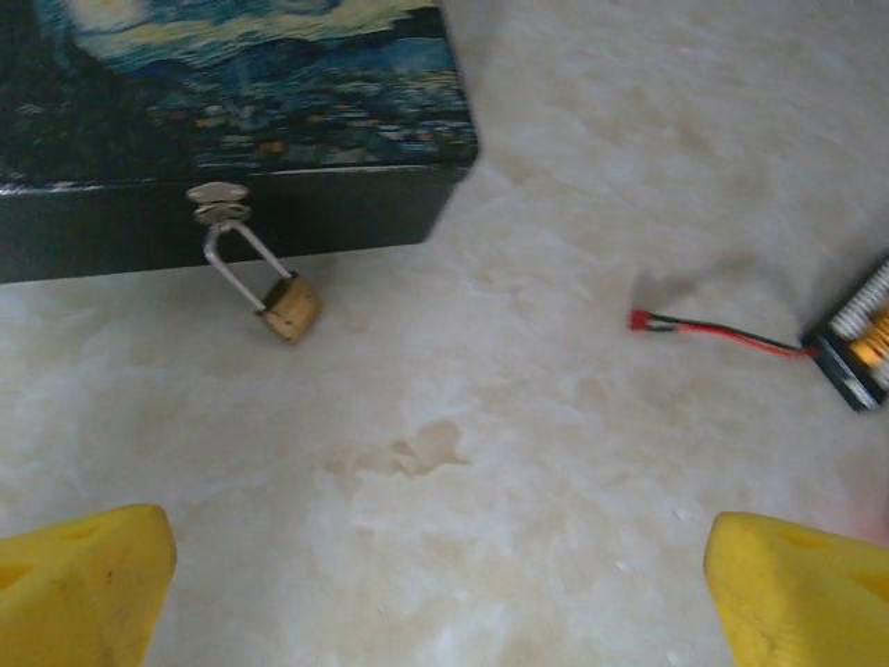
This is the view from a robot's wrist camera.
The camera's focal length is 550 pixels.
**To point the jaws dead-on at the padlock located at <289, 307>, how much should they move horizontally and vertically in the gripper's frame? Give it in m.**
0.082m left, then 0.040m down

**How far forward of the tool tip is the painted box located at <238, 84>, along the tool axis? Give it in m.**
0.193m

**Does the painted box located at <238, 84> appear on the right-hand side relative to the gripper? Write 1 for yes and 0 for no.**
0

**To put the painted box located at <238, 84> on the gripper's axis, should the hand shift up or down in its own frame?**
up

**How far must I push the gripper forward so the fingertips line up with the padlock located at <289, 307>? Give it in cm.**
18.7cm

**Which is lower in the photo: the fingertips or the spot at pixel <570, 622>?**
the spot at pixel <570, 622>

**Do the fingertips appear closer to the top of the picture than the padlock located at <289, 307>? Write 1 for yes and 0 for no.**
0

